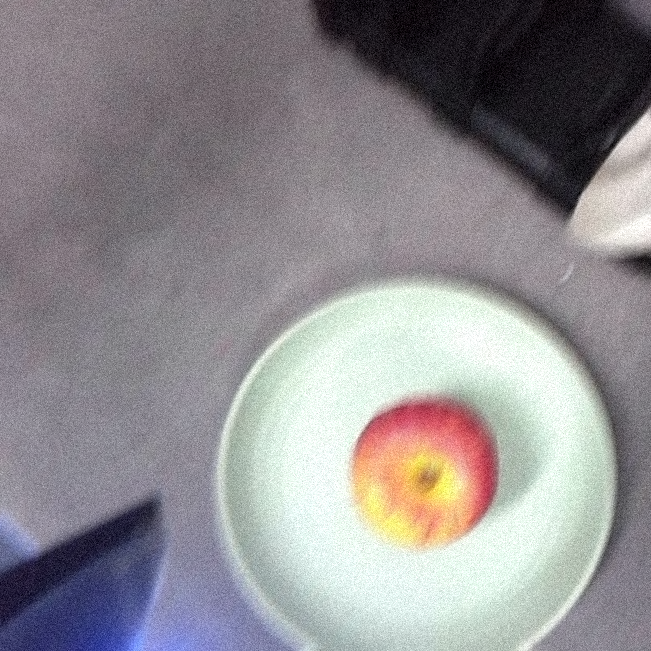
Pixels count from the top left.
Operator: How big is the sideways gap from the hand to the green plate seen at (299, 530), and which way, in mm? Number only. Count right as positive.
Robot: -64
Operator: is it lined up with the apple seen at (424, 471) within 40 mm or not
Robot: nope
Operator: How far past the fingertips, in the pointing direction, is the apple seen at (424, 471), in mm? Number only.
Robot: 173
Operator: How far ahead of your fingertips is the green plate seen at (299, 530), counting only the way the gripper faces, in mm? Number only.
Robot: 210
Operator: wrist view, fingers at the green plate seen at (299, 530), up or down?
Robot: down
